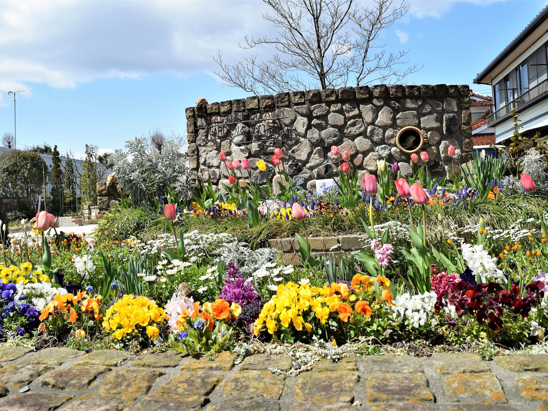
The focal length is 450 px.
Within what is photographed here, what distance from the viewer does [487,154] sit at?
6.08 metres

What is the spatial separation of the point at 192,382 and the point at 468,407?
1.18 m

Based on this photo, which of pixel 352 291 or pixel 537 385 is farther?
pixel 352 291

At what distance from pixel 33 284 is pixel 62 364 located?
0.98 meters

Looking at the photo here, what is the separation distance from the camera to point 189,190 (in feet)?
23.4

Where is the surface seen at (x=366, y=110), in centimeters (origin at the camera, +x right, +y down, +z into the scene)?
(153, -158, 745)

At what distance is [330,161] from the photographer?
7.52 meters

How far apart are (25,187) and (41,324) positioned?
17773 millimetres

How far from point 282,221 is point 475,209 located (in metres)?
1.98

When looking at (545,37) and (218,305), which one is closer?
(218,305)

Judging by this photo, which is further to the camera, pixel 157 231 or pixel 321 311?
pixel 157 231

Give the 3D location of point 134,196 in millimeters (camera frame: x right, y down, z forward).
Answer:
(-2185, -142, 6980)

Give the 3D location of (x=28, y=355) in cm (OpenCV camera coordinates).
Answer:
(-141, 86, 255)

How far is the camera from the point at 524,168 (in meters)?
5.80

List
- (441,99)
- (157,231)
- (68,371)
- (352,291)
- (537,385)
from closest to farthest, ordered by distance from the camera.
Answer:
(537,385)
(68,371)
(352,291)
(157,231)
(441,99)

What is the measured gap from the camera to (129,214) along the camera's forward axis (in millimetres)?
6357

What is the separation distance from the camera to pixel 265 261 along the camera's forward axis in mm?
3878

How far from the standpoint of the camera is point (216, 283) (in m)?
3.26

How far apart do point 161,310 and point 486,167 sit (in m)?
4.67

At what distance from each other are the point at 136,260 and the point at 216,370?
170 cm

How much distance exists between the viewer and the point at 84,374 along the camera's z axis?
222 cm

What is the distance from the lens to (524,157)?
19.6 feet

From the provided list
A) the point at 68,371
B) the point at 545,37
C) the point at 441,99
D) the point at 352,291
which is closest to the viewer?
the point at 68,371
